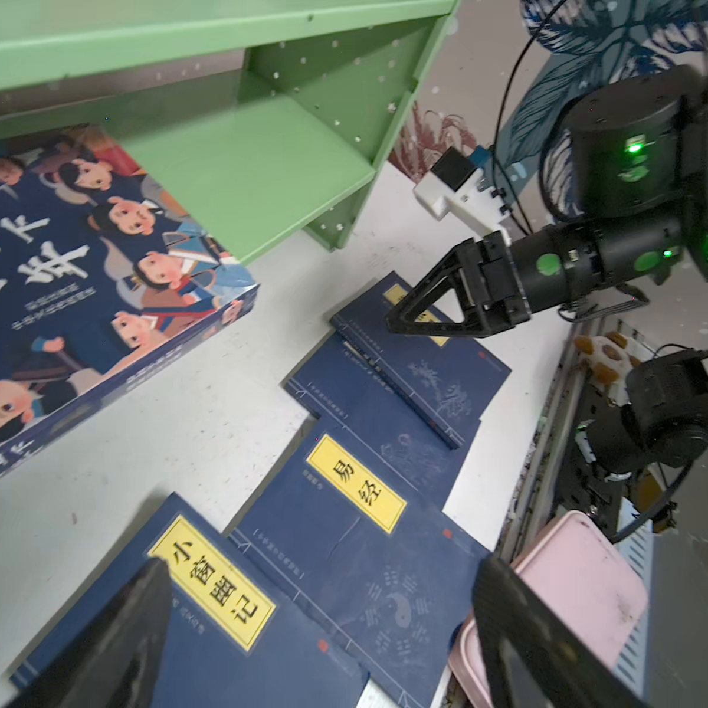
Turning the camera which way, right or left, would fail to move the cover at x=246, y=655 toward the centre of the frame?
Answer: right
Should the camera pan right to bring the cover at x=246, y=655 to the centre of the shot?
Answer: no
